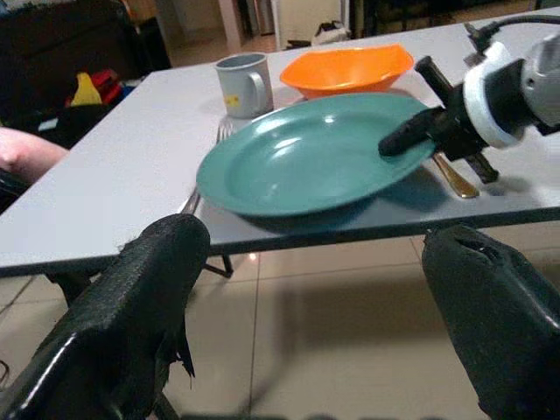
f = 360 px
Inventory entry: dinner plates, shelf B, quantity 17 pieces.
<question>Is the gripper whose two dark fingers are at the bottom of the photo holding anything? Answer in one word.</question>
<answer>No</answer>
<question>Depth of the spot at pixel [386, 62] from the viewer? Roughly is fine.</question>
<answer>About 54 cm.</answer>
<question>Is the gold utensil seen at [454, 175] nearer than 80 cm to the camera or not? (yes/no)</question>
<answer>Yes.</answer>
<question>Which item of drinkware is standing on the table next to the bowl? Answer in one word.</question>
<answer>Mug</answer>
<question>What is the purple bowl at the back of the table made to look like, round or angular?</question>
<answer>The bowl at the back of the table is orange, not purple, and its rim looks angular.</answer>
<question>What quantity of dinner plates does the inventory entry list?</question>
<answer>17 pieces</answer>
<question>What depth would a depth sensor at the camera report for the spot at pixel [232, 275]? Roughly is fine.</question>
<answer>About 119 cm.</answer>
